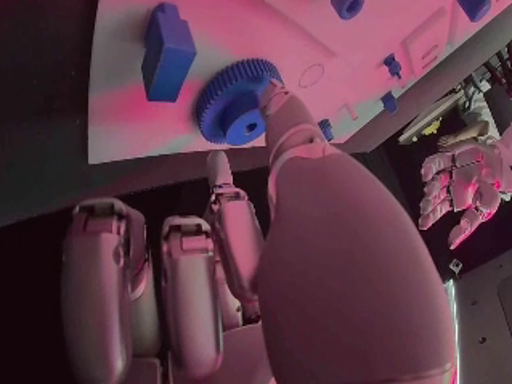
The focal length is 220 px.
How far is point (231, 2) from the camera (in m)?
0.077
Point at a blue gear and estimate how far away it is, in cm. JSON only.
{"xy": [236, 100], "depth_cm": 12.0}
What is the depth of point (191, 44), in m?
0.062
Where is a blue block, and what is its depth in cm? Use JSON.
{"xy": [167, 52], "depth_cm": 5.8}
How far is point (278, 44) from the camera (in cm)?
11.4
